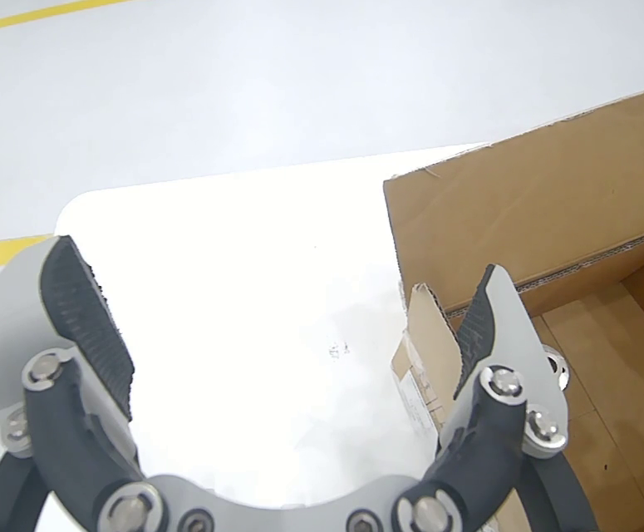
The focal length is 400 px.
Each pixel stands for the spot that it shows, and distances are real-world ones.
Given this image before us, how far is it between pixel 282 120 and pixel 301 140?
4.61 inches

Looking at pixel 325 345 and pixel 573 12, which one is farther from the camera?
pixel 573 12

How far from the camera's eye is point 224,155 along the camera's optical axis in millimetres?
1371

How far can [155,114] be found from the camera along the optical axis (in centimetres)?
146.6

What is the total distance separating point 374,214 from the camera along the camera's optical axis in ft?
1.804

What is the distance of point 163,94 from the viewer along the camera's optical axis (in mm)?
1510

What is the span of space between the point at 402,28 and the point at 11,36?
6.150 feet

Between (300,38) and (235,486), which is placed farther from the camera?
(300,38)

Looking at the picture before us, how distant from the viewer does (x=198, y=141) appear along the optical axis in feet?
4.594

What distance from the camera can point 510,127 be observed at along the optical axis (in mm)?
1396

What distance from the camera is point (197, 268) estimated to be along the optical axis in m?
0.522

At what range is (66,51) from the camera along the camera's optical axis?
1652 mm

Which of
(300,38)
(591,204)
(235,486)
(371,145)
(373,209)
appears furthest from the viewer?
(300,38)

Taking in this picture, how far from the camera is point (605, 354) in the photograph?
18.17 inches

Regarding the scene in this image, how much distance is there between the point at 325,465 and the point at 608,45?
6.379ft

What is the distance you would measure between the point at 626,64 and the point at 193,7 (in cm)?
183.6

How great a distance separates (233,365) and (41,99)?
172.1 cm

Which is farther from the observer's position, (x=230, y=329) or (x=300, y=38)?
(x=300, y=38)

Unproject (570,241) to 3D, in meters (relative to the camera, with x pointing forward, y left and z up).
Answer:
(0.337, -0.203, 0.020)

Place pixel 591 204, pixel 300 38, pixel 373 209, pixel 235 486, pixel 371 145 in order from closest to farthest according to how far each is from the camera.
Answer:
pixel 591 204 < pixel 235 486 < pixel 373 209 < pixel 371 145 < pixel 300 38

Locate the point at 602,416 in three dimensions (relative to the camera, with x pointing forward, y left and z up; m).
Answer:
(0.436, -0.295, -0.158)

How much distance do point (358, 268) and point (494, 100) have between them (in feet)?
4.104

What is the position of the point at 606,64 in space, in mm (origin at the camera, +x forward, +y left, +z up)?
(1523, -1087, 768)
